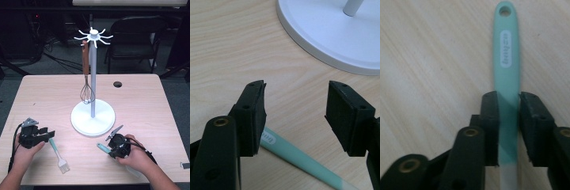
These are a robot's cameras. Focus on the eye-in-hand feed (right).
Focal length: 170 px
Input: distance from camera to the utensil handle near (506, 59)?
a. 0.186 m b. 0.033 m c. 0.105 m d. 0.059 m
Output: c. 0.105 m
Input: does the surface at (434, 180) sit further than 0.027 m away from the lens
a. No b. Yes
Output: b. Yes
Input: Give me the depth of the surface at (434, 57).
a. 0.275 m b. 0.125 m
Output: b. 0.125 m
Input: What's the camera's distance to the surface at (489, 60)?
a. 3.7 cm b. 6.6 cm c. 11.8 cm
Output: c. 11.8 cm
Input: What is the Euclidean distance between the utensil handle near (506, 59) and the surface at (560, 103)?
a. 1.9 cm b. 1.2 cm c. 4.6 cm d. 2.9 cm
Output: c. 4.6 cm
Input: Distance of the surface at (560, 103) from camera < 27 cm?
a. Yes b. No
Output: a. Yes
